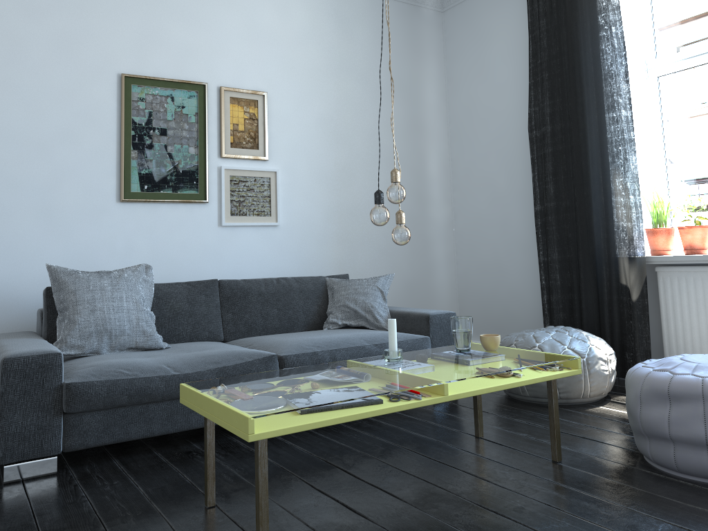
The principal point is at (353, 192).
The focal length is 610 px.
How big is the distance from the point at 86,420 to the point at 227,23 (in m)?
2.80

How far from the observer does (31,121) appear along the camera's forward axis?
3.55 metres

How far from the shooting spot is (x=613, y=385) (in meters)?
3.68

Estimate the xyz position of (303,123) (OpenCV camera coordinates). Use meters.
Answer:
(-0.38, -0.52, 4.54)

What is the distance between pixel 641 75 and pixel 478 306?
84.1 inches

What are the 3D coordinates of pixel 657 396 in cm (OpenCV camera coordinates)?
(111, 75, 223)

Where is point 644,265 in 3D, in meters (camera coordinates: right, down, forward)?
(1.75, 0.44, 3.67)

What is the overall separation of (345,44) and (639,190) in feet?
7.94

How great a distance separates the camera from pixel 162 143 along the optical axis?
155 inches

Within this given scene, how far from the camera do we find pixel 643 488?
6.86ft

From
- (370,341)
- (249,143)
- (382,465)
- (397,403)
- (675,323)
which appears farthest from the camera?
(249,143)

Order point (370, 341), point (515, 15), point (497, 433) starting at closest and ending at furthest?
point (497, 433) < point (370, 341) < point (515, 15)

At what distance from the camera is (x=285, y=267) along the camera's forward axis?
433cm

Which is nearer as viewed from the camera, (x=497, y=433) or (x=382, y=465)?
(x=382, y=465)

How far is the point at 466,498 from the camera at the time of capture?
2.05 meters

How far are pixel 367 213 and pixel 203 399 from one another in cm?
294

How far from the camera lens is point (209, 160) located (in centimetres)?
411

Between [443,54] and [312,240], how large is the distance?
2132mm

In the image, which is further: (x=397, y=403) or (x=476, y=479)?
(x=476, y=479)

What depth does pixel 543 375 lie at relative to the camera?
2292mm

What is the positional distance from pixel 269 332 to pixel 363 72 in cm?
224

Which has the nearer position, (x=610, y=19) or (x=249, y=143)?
(x=610, y=19)

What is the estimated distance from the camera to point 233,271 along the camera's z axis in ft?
13.5
